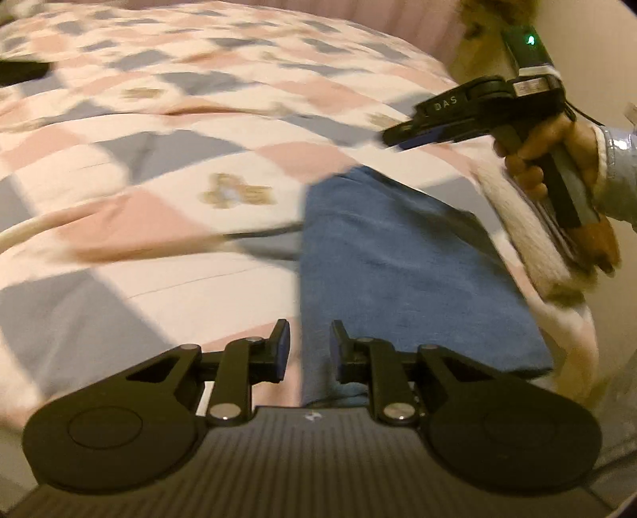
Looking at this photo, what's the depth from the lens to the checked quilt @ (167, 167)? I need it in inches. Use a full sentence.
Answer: Relative to the camera, the checked quilt @ (167, 167) sits at a depth of 12 in.
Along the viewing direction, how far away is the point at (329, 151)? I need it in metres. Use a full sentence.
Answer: Along the camera's viewing axis, the point at (329, 151) is 0.40 m out.
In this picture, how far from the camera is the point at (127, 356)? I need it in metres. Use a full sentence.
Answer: From the viewpoint of this photo, the point at (127, 356) is 0.19 m away.
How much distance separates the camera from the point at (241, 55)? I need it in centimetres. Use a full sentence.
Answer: The point at (241, 55) has a depth from the camera of 57 cm.
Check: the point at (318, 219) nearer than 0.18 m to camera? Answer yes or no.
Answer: no
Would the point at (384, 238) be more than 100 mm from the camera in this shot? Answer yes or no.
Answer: yes
